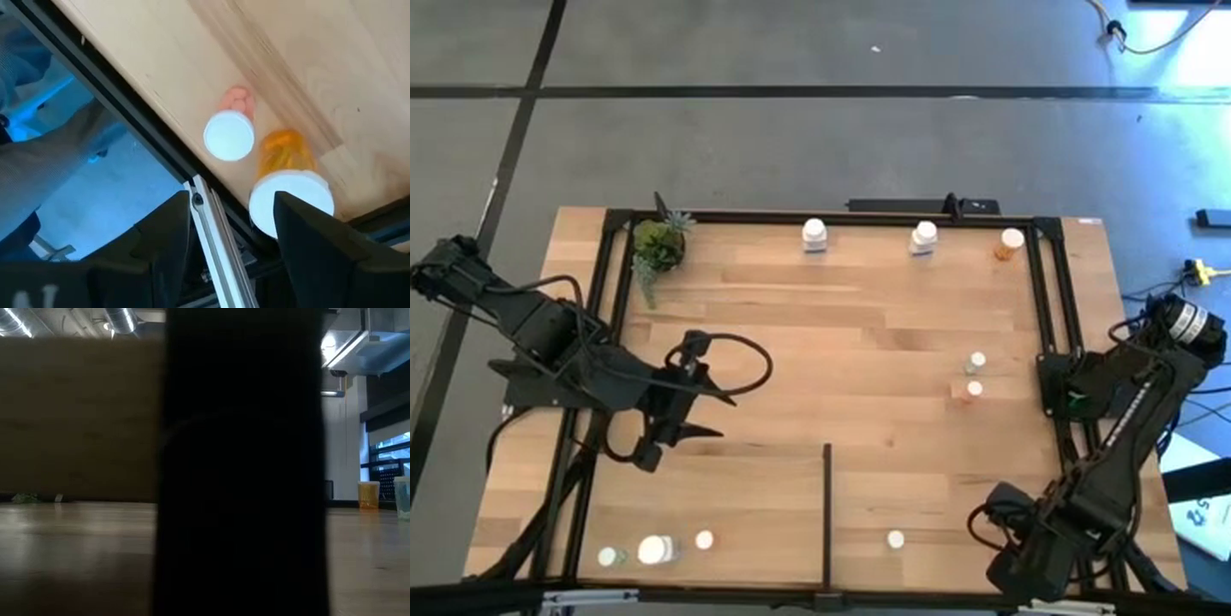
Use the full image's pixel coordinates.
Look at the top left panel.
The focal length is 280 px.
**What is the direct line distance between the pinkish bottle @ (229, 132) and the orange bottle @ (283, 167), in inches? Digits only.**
1.4

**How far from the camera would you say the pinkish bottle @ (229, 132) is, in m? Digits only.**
0.139

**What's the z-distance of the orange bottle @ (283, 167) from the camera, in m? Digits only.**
0.148

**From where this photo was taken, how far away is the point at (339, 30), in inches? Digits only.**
6.2

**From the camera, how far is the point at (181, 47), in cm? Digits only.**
18.4

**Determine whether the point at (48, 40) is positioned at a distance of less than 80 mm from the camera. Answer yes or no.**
No

